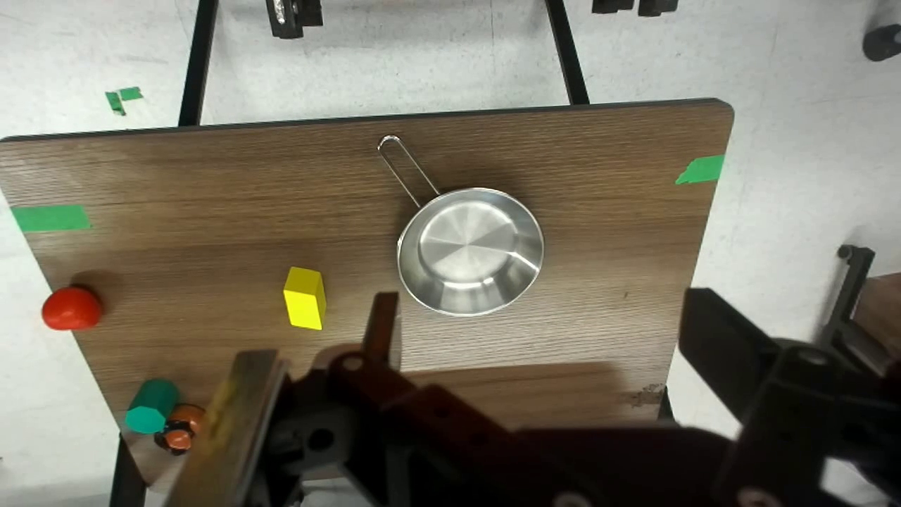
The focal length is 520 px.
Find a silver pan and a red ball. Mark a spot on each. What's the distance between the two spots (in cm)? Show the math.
Silver pan: pixel (470, 243), depth: about 48.5 cm
Red ball: pixel (70, 312), depth: about 45.7 cm
Offset across the image: about 36.0 cm
Depth offset = 48.5 - 45.7 = 2.8 cm
Straight-line distance = sqrt(offset across the image^2 + depth offset^2) = sqrt(36.0^2 + 2.8^2) = 36.1 cm
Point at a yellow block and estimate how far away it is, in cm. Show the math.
Location: (305, 291)
Edges: (304, 269), (304, 327)
Span in pixels = 327 - 269 = 58 px
Physical span: about 5.3 cm
Depth = focal length * physical span / span in pixels = 520 * 5.3 / 58 = 47.5 cm
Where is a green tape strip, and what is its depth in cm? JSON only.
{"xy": [39, 219], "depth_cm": 44.4}
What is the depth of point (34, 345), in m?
1.32
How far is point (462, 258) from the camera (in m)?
0.49
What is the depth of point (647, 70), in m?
1.07
